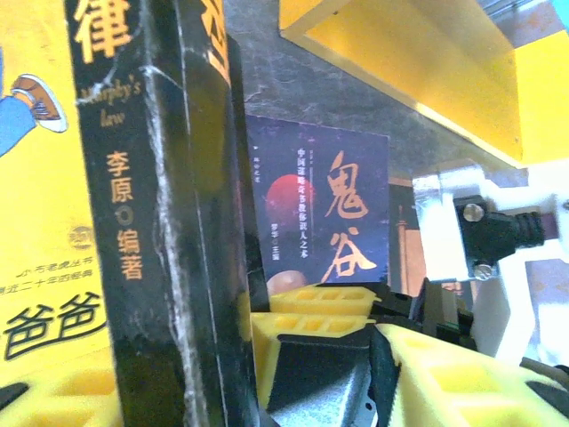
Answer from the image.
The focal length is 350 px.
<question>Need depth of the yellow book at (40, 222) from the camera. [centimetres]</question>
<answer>roughly 13.2 cm</answer>
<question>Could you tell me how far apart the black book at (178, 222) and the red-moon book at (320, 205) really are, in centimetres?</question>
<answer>roughly 17.5 cm</answer>
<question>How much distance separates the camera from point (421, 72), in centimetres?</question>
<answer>roughly 34.9 cm</answer>
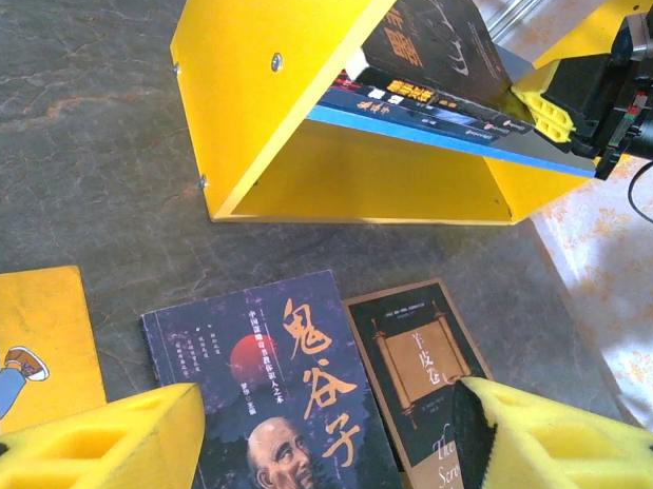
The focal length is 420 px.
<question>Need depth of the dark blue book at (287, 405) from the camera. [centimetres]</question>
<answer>roughly 28.9 cm</answer>
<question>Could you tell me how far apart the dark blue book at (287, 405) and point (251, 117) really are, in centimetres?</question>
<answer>roughly 20.2 cm</answer>
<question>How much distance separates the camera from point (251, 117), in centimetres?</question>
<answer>roughly 28.5 cm</answer>
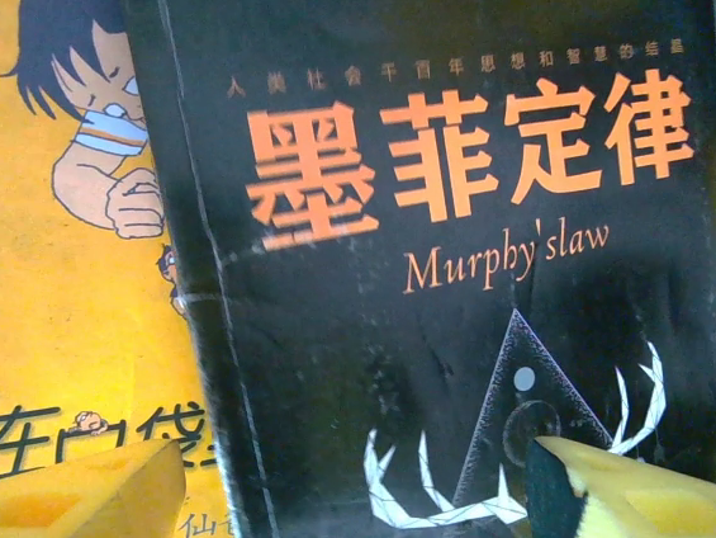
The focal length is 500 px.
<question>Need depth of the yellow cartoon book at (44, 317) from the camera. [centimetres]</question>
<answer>roughly 9.7 cm</answer>
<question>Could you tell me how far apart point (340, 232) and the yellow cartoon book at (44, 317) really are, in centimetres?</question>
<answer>roughly 6.1 cm</answer>
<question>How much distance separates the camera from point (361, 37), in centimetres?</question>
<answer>roughly 10.3 cm</answer>
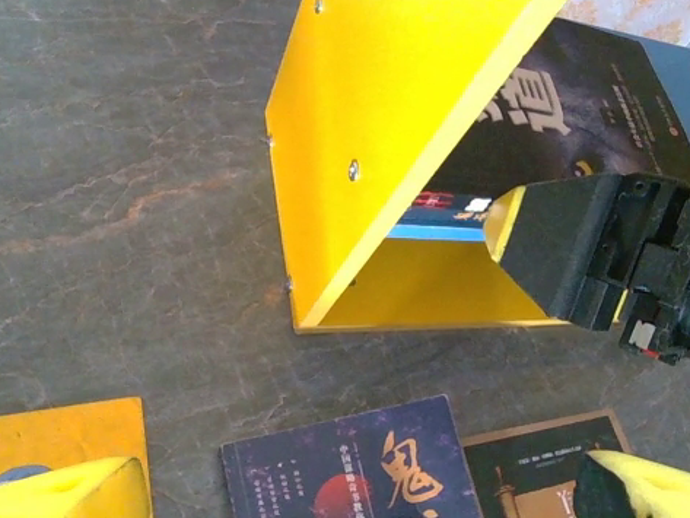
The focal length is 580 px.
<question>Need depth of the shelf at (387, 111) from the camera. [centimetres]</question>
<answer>roughly 26.8 cm</answer>
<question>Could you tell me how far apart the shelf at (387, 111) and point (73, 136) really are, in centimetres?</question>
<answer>roughly 25.9 cm</answer>
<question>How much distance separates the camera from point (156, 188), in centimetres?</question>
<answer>roughly 41.6 cm</answer>
